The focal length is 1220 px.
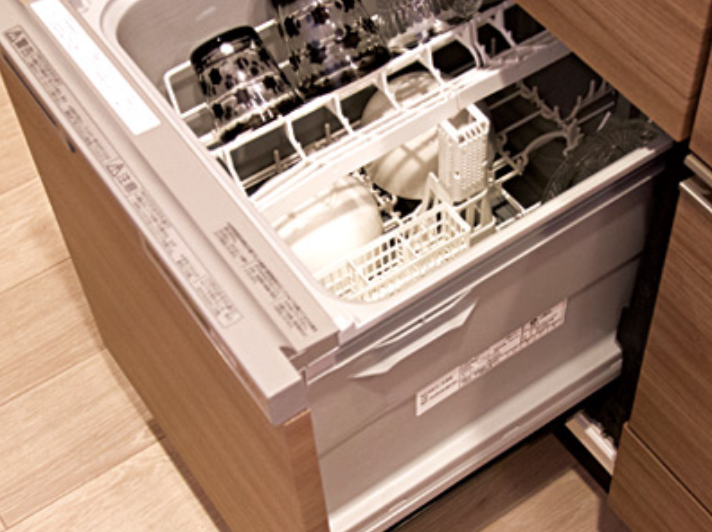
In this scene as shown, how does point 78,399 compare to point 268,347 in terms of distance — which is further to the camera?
point 78,399

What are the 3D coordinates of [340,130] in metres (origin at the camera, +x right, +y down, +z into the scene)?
(-0.02, -0.14, 1.23)

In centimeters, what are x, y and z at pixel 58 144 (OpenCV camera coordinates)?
(-25, -10, 100)

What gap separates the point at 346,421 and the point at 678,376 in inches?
11.4

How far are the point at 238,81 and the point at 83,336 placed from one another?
643 millimetres

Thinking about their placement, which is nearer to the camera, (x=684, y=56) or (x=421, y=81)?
(x=684, y=56)

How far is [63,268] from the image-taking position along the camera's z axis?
1693mm

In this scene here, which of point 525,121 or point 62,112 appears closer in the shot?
point 62,112

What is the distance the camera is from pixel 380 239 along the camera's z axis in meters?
1.03

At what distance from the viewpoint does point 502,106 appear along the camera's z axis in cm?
125

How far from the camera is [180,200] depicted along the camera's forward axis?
0.87 m

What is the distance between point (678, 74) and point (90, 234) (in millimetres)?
552

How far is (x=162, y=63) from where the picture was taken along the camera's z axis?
3.69ft

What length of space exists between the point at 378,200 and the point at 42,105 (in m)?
0.36

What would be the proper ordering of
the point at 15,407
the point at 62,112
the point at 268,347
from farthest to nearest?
the point at 15,407, the point at 62,112, the point at 268,347

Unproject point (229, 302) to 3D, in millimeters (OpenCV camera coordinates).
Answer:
(-85, 25, 811)

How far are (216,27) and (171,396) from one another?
355 millimetres

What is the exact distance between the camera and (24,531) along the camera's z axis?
1.46 metres

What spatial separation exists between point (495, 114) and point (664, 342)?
339 millimetres

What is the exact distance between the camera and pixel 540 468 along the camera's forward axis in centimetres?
146

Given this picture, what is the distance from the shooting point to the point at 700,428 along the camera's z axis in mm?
1046

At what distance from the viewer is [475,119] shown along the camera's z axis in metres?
1.05

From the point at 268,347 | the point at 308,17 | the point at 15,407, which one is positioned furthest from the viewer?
the point at 15,407
